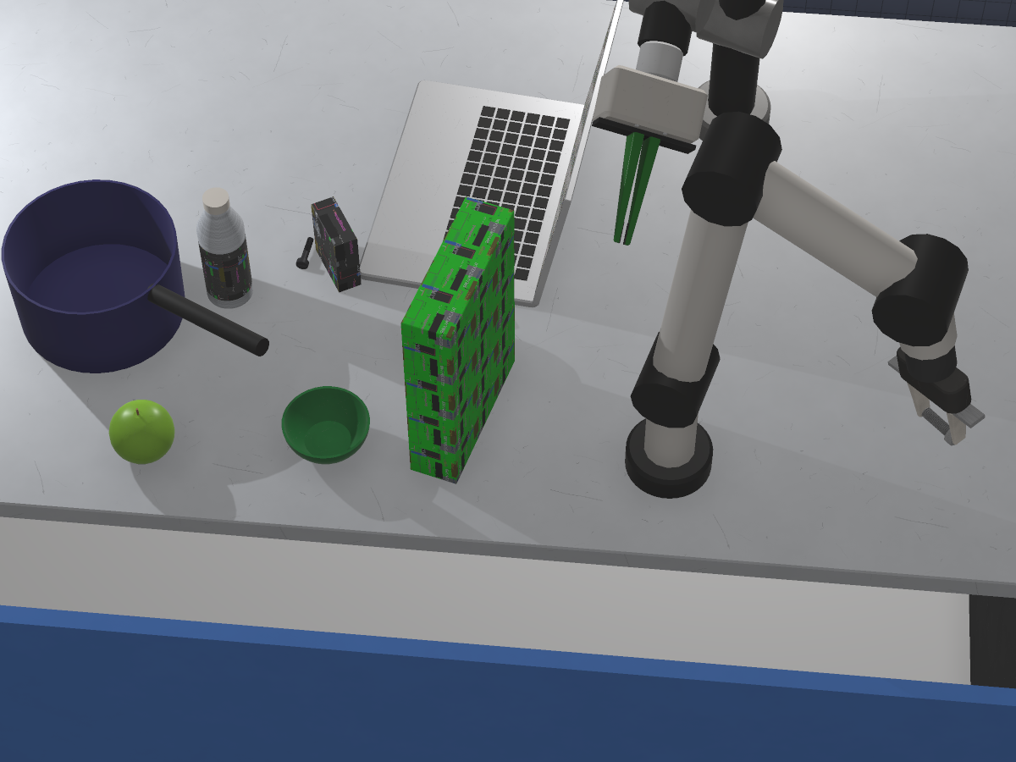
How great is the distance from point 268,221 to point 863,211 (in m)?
0.723

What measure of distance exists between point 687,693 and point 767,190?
20.98 inches

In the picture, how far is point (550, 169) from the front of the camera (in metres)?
2.959

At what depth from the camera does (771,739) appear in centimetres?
251.2

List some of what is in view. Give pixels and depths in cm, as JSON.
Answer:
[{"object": "box", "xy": [336, 244], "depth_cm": 279.6}, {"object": "bolt", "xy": [938, 424], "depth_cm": 247.3}]

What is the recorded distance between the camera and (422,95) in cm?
303.5

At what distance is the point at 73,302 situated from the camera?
2.851 meters

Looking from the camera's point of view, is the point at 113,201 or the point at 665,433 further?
the point at 113,201

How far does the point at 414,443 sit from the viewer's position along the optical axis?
2.665m

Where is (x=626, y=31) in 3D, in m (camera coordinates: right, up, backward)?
(0.153, 0.451, -3.115)

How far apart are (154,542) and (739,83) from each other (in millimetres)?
1081

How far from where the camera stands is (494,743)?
2.579 meters

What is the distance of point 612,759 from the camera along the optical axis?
2582mm

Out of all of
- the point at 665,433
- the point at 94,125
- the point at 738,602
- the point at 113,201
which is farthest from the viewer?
the point at 738,602

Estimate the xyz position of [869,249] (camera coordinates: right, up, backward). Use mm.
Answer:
(343, 125, -2288)

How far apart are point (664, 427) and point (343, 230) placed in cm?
46.9

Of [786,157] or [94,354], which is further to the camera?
[786,157]

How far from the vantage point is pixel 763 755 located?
2542 mm
